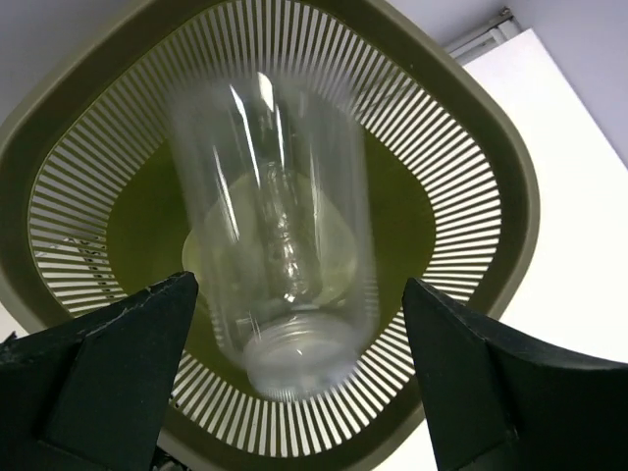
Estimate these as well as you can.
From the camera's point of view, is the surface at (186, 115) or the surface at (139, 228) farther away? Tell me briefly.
My answer is the surface at (139, 228).
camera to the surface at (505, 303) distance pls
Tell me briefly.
About 207 mm from the camera.
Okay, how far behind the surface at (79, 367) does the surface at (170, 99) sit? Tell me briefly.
by 191 mm
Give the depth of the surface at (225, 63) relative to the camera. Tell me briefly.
The depth is 265 mm.
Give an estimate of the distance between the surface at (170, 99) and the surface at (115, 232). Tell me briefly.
roughly 105 mm
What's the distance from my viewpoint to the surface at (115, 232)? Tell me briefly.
It's 286 mm away.
